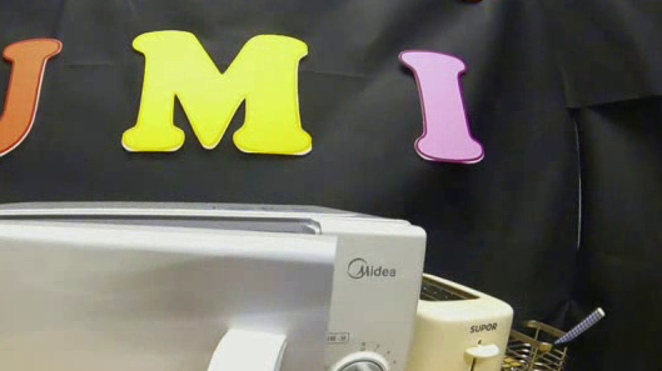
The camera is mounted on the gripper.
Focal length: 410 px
the microwave at x=377, y=310 range from camera (mm)	233
sensor-to-surface at x=563, y=139 distance (mm)	895
depth reading for the surface at x=384, y=304 (mm)	235
the surface at x=35, y=274 camera distance (mm)	103
estimated depth of the surface at x=69, y=181 (mm)	579
point-to-point distance the microwave at x=377, y=310–the surface at x=349, y=124 (mm)	556
the surface at x=349, y=124 distance from lens (mm)	745
lens-to-surface at x=339, y=160 distance (mm)	729
